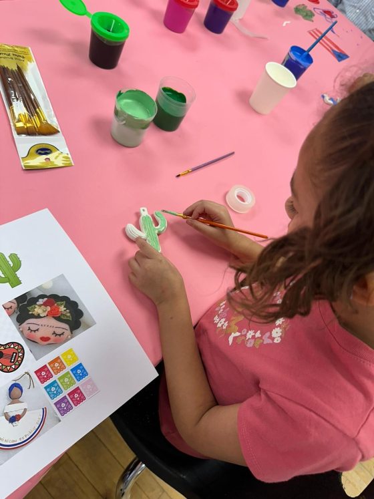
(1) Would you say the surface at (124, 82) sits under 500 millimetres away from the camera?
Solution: no
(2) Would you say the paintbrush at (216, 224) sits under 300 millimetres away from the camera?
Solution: no
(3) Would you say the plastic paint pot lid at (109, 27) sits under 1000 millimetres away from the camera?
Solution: yes
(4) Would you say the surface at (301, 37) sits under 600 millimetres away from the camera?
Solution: no
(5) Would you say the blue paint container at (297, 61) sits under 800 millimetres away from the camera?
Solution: no
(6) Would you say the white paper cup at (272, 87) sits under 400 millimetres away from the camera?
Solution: no
